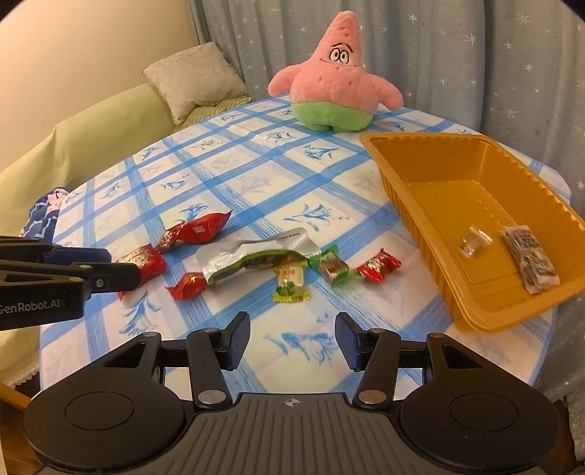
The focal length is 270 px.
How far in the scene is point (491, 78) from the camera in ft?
1.36

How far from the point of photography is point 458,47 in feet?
1.24

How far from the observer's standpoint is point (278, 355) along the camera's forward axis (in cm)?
19.9

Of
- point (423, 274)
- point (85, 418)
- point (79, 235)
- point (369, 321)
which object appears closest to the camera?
point (85, 418)

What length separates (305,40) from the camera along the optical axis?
0.76m

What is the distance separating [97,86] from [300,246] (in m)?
1.57

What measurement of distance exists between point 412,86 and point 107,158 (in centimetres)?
133.7

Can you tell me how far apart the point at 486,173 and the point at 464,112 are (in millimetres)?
303

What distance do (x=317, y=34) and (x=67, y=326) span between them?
39.87 inches

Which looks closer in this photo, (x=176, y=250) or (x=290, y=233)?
(x=290, y=233)

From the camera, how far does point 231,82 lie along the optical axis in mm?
1168

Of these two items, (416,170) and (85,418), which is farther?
(416,170)

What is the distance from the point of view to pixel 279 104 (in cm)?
66.7

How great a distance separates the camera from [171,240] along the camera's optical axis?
27.6cm

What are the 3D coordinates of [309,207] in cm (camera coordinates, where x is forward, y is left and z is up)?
(32.7, -2.1, 5.5)

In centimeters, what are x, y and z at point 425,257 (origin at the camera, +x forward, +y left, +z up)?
(23.1, -12.3, -0.4)

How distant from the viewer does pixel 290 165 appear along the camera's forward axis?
40.4 cm

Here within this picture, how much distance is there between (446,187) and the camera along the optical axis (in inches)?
12.57

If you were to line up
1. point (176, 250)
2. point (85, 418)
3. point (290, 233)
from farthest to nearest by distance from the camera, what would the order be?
1. point (176, 250)
2. point (290, 233)
3. point (85, 418)

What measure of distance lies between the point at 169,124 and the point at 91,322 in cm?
126.9

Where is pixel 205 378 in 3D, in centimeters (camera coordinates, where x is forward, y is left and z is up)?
(6.4, 2.3, -3.3)

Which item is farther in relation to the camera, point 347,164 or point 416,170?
point 347,164

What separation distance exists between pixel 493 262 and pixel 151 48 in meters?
1.76
